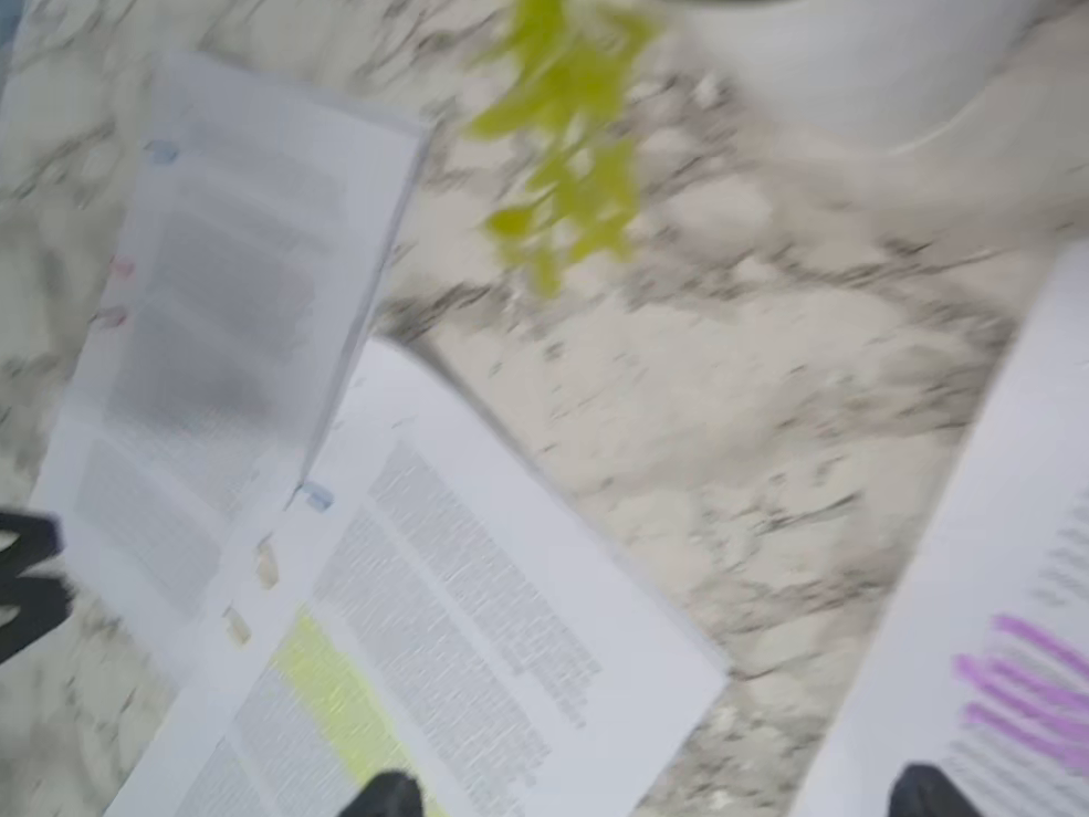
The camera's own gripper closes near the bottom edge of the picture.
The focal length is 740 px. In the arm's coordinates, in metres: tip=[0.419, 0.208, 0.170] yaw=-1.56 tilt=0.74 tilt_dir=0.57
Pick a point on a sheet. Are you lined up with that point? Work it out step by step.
Sheet: at (443, 637)
Where the gripper would land if lowered straight down: (861, 629)
Gap right in the picture: about -0.174 m
Gap up in the picture: about -0.017 m
Picture right, in the arm's axes = (cos(yaw), sin(yaw)) = (cos(-1.56), sin(-1.56)) = (0.011, -1.000)
Picture up, in the arm's axes = (-sin(yaw), cos(yaw)) = (1.000, 0.011)
Move = gap right * picture right + gap up * picture up = -0.174 * (0.011, -1.000) + (-0.017) * (1.000, 0.011) = (-0.019, 0.174) m
Target = tip + move = (0.419, 0.208) + (-0.019, 0.174) = (0.400, 0.382) m
Length of the move = sqrt((-0.019)^2 + 0.174^2) = 0.175 m
Lined up (within 0.02 m)? 0.175 >= 0.02, so no
